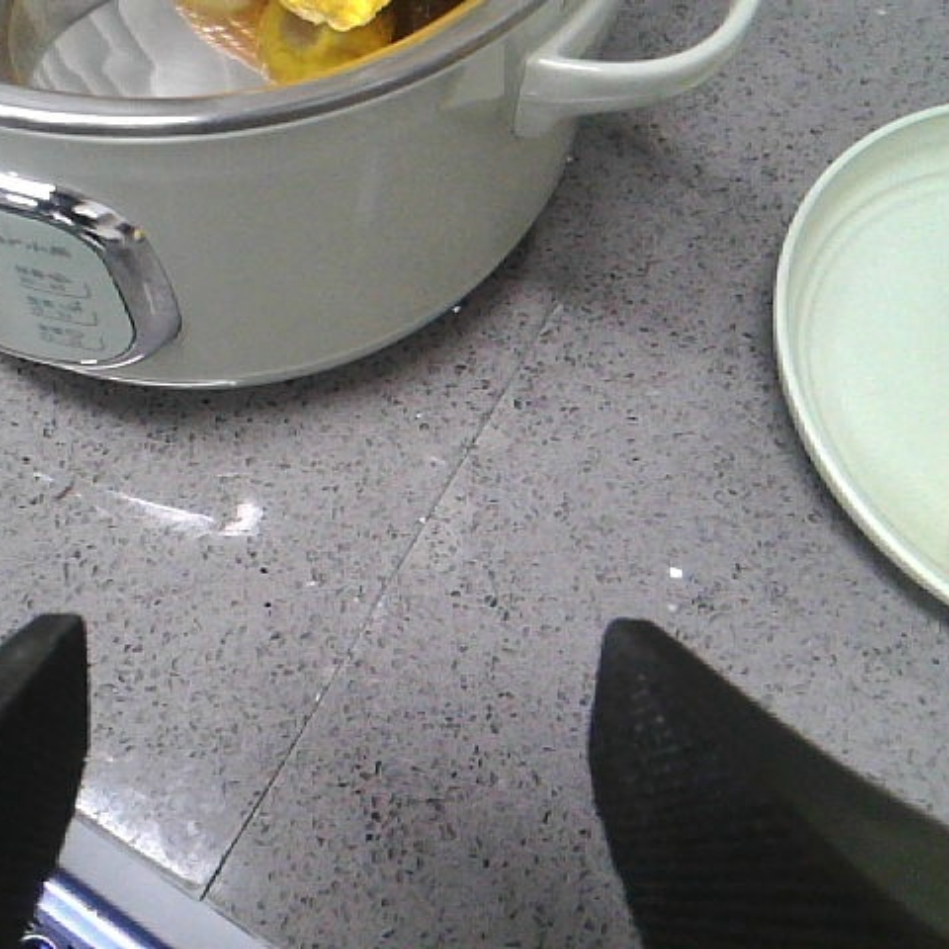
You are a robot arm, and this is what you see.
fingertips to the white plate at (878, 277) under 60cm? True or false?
true
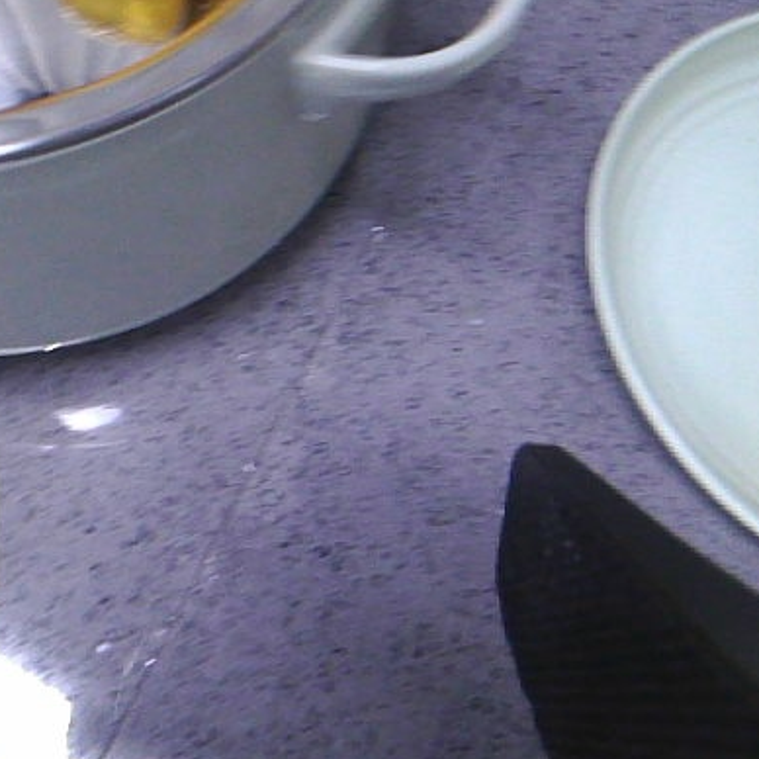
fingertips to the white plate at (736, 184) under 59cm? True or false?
true
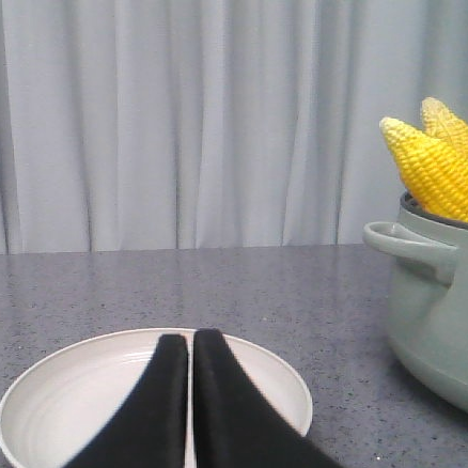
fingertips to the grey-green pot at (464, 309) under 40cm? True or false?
true
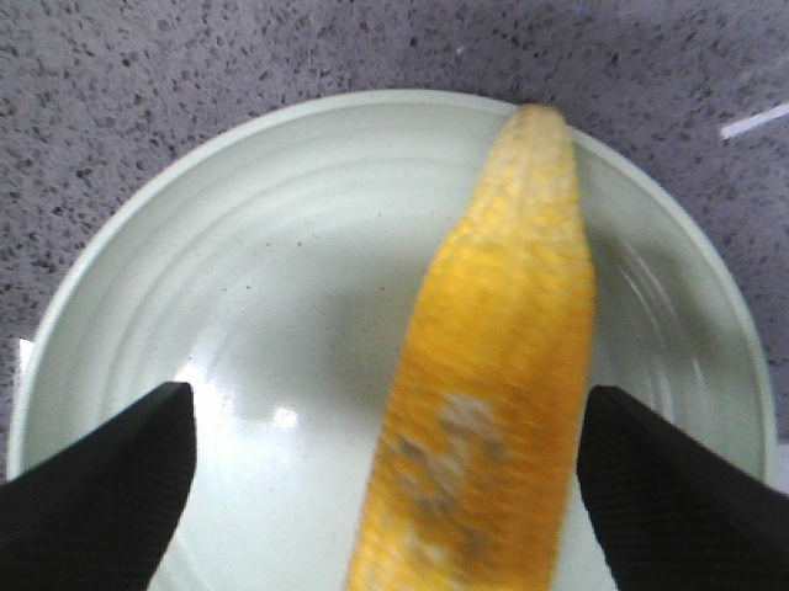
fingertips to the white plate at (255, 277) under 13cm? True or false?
true
